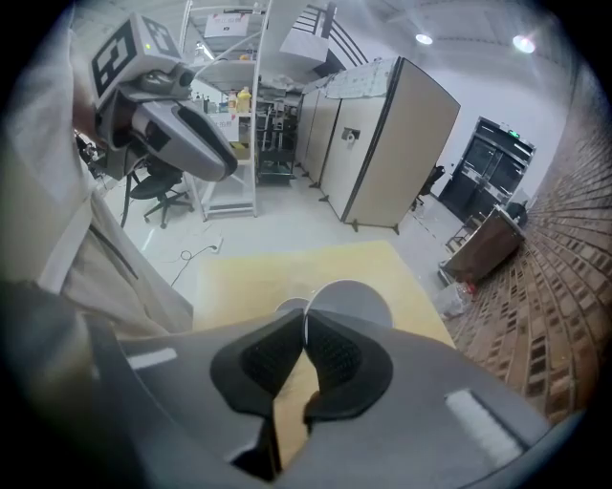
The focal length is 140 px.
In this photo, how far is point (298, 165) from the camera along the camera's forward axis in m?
3.045

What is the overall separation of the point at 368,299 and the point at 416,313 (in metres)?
0.341

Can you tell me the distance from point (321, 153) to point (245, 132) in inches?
55.12

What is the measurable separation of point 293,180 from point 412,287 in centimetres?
246.0

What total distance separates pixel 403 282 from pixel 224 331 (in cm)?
46.5

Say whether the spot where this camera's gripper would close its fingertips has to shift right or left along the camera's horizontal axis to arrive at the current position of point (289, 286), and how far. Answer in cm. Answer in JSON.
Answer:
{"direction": "left", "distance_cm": 3.0}

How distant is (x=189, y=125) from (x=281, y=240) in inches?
51.76

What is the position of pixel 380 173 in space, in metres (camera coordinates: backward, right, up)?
(-1.309, 0.767, 0.664)

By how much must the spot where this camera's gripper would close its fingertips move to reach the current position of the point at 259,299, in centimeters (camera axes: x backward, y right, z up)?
(-17.6, -9.0, -7.7)

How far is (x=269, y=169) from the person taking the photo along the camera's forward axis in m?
2.099

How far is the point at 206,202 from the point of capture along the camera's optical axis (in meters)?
1.327

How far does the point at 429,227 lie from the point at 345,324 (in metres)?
3.256

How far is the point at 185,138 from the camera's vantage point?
83 mm

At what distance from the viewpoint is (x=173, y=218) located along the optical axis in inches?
52.35

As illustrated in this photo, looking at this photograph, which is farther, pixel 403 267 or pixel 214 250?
pixel 214 250

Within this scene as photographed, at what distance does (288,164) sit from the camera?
2287 mm

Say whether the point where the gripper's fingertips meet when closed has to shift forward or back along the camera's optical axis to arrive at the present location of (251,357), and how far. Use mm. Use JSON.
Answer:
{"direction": "back", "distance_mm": 57}

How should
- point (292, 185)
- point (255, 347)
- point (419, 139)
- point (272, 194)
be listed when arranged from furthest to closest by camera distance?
point (292, 185) → point (272, 194) → point (419, 139) → point (255, 347)

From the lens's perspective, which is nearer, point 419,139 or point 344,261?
point 344,261

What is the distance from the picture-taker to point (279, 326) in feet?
0.256

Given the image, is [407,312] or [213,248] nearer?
[407,312]

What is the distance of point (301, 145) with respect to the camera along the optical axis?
294.0 cm

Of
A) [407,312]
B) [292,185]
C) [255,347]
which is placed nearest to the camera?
[255,347]

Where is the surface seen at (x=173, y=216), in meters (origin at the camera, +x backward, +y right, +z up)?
(-1.348, -1.567, 0.257)

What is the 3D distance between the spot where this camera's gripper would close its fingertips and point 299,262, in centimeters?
26.2

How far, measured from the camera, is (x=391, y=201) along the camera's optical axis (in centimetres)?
157.9

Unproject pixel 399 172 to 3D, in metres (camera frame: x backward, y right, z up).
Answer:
(-1.305, 1.006, 0.704)
